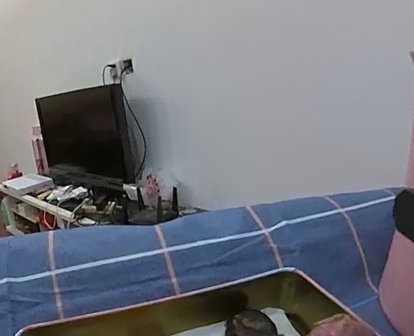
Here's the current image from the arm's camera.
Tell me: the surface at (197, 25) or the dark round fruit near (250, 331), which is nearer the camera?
The dark round fruit near (250, 331) is nearer.
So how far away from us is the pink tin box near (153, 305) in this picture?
21.3 cm or so.
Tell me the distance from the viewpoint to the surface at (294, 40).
Depth: 106.5 cm.
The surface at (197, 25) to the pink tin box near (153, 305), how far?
Approximately 125.3 cm.
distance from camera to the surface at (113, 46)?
The depth is 163.1 cm.
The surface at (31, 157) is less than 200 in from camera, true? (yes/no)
Yes
